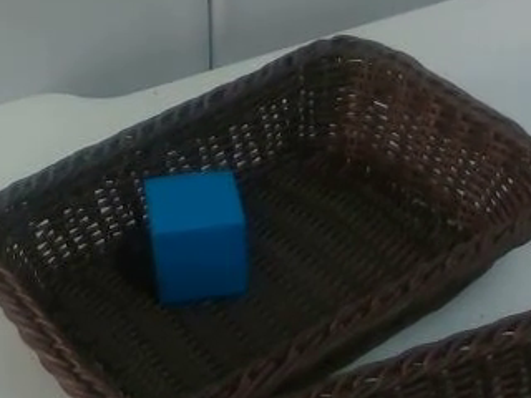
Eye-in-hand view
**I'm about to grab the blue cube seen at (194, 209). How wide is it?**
I'd say 4.8 cm.

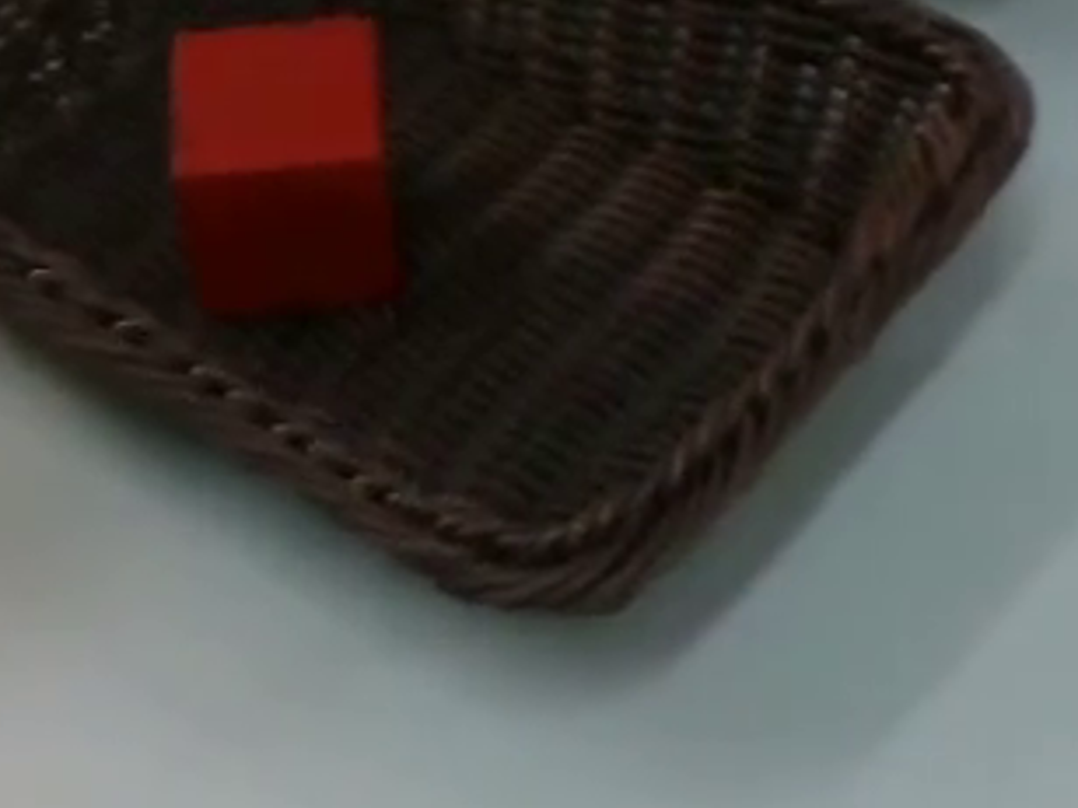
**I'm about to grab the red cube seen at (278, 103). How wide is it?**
I'd say 4.7 cm.

